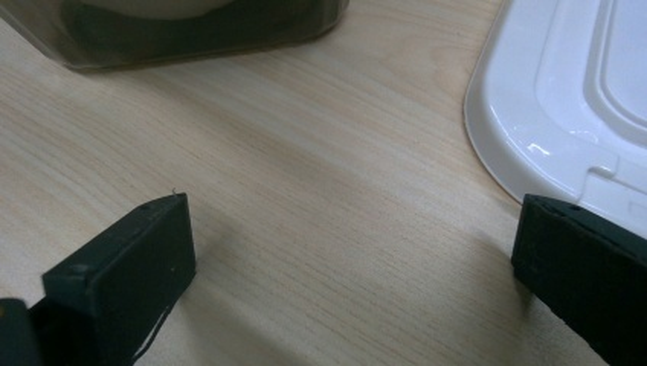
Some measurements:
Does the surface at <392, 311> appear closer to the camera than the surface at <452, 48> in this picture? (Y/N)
Y
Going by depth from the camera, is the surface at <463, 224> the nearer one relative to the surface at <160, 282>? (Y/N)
N
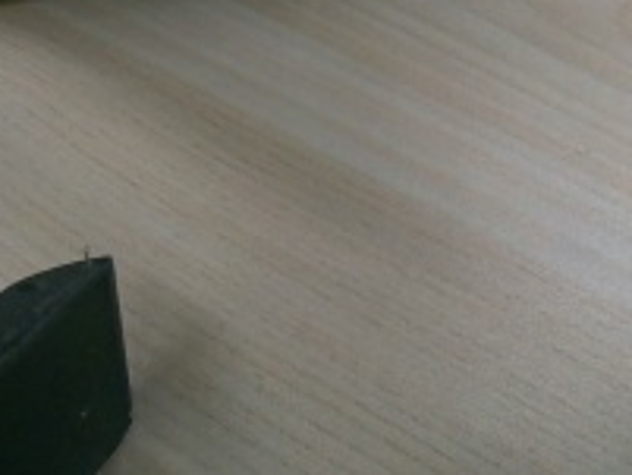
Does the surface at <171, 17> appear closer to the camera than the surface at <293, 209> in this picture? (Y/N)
N
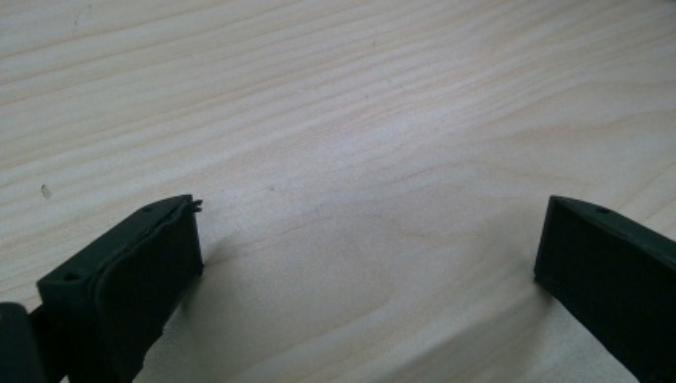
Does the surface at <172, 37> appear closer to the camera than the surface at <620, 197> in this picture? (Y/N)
N
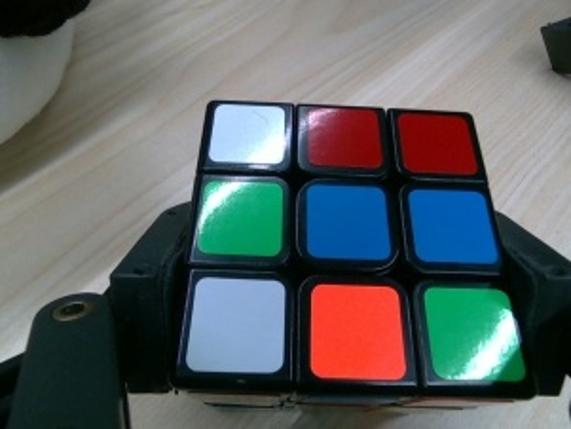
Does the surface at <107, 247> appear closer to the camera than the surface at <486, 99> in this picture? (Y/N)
Y
